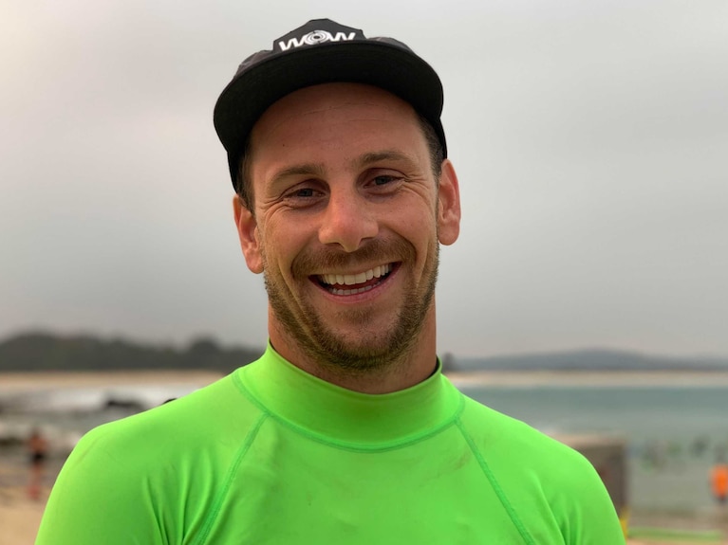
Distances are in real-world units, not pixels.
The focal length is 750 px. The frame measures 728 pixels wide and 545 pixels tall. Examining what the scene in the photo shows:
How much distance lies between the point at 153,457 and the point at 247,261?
0.63 meters

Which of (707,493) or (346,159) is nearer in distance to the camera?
(346,159)

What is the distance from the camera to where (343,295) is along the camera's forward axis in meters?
1.82

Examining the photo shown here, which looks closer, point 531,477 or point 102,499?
point 102,499

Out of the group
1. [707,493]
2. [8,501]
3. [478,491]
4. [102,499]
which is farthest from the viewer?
[707,493]

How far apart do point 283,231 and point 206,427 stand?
52 cm

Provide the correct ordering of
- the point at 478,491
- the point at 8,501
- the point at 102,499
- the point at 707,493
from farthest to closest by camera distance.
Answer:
the point at 707,493, the point at 8,501, the point at 478,491, the point at 102,499

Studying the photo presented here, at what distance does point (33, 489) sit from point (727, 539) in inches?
682

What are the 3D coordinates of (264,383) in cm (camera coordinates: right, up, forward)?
(-26, -29, 199)

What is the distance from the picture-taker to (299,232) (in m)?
1.79

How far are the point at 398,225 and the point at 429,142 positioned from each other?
1.19 ft

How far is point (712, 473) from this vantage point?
29446 millimetres

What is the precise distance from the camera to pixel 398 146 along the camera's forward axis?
1.89 metres

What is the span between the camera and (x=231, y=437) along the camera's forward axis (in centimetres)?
183

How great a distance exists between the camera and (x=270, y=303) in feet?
6.50

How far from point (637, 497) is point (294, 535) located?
91.1 ft

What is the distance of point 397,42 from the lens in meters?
1.94

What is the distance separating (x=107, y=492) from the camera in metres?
1.60

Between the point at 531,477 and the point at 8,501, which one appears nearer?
the point at 531,477

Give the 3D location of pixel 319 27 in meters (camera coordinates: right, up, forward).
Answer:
(-0.11, 0.63, 1.92)

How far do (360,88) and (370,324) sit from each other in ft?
1.99

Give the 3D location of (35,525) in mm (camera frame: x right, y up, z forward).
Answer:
(-6583, -5080, 15088)

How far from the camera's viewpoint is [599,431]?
4689cm
